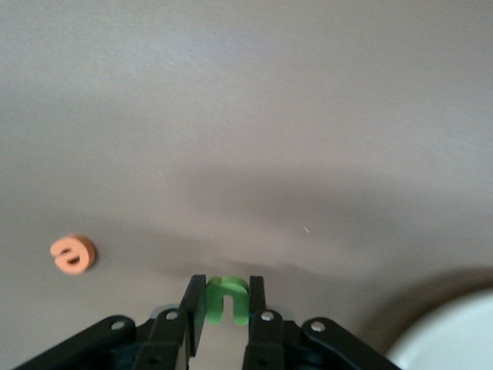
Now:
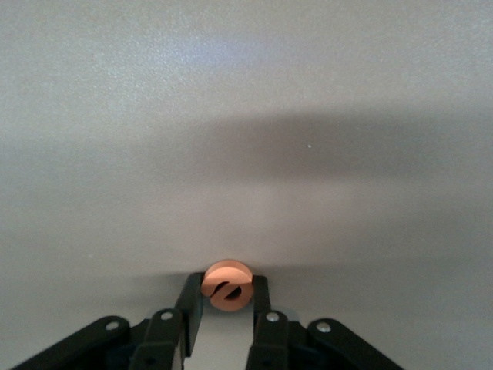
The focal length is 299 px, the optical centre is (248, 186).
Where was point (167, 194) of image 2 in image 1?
[52, 172]
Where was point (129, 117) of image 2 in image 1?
[41, 110]
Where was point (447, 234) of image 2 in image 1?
[239, 265]
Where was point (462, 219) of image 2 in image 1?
[251, 257]
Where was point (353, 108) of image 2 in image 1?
[194, 157]
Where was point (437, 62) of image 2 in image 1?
[254, 146]
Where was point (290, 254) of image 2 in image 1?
[128, 244]
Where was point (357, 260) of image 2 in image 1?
[174, 264]
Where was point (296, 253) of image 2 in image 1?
[133, 245]
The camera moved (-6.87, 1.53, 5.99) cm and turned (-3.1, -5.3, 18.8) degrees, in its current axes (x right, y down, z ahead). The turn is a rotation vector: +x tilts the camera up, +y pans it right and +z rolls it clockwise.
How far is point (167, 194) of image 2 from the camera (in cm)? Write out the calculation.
Same point in image 1: (52, 172)
Lens distortion: small
Corrected for the turn = (52, 172) rotated by (3.1, 5.3, -18.8) degrees = (92, 213)
Shift in x = 92 − 167 = -75 px
Pixels from centre = 92 − 248 = -156 px
Depth = (focal length × move right − pixels from centre × move ahead) / shift = (299 × (-6.87) − (-156) × 5.99) / (-75) = (-2054.13 − (-934.44)) / (-75) = -1119.69 / (-75) = 14.9 cm
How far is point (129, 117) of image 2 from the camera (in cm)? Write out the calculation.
Same point in image 1: (41, 110)
Lens distortion: small
Corrected for the turn = (41, 110) rotated by (3.1, 5.3, -18.8) degrees = (63, 161)
Shift in x = 63 − 129 = -66 px
Pixels from centre = 63 − 248 = -185 px
Depth = (focal length × move right − pixels from centre × move ahead) / shift = (299 × (-6.87) − (-185) × 5.99) / (-66) = (-2054.13 − (-1108.15)) / (-66) = -945.98 / (-66) = 14.3 cm
